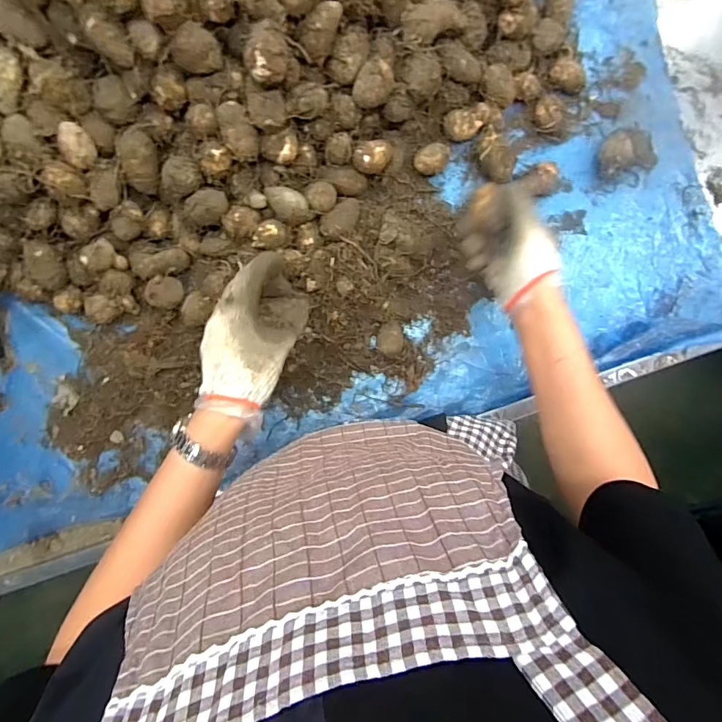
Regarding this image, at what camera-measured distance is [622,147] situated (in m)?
0.532

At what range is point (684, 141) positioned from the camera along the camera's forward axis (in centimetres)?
56.4

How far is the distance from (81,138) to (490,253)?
44.2cm

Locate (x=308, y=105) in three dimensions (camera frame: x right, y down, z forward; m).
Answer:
(-0.054, -0.265, 0.468)

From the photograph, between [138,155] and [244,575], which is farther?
[138,155]

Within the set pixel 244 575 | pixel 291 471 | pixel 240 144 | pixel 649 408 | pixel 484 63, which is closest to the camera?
pixel 244 575

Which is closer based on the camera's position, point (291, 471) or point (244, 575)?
point (244, 575)

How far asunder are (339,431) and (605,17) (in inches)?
24.31

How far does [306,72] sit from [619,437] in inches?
19.04

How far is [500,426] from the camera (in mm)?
505

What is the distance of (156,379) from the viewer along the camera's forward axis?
1.856ft

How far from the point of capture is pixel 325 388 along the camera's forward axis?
1.873 ft

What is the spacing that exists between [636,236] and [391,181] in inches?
12.57

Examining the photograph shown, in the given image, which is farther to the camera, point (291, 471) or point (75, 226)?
point (75, 226)

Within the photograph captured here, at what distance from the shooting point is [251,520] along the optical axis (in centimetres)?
30.3

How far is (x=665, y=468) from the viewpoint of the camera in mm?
1298

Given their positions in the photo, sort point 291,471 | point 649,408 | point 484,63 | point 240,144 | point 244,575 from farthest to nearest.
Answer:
point 649,408
point 484,63
point 240,144
point 291,471
point 244,575

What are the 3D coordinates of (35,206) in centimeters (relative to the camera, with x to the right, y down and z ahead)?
(-34.1, -16.2, 47.7)

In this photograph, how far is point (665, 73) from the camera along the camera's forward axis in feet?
1.869

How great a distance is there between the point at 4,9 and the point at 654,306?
0.763m

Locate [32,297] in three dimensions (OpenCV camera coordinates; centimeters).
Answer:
(-39.5, -7.6, 54.8)

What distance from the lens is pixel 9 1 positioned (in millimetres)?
412

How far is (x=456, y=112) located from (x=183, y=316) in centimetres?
41.0
